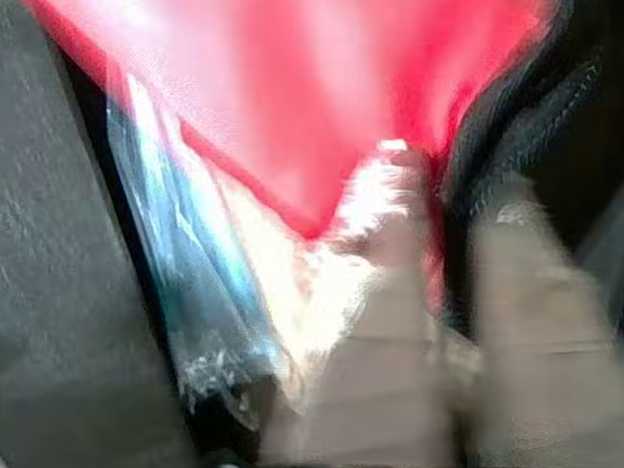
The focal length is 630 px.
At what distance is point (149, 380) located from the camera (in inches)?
34.84

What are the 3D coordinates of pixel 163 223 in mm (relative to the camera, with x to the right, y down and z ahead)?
(-180, -14, 799)

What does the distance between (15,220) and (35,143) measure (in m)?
0.088

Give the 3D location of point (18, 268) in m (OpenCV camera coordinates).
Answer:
(-0.328, 0.039, 0.754)

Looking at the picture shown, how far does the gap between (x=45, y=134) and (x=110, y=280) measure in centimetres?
19.6

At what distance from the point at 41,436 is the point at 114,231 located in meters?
0.260

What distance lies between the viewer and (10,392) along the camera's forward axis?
77.5cm

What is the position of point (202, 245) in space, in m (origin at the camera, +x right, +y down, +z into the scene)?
(-0.130, 0.014, 0.791)

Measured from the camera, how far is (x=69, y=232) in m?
0.779

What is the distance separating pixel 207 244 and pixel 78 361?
0.710ft

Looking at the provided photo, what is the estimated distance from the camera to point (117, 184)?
81.0cm

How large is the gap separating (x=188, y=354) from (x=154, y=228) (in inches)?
7.34

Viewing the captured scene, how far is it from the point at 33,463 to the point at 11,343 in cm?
15.9

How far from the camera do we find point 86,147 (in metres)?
0.776

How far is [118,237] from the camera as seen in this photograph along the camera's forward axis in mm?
823

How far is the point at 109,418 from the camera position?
85.8 cm

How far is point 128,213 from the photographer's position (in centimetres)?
82.7

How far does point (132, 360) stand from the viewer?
86.5cm
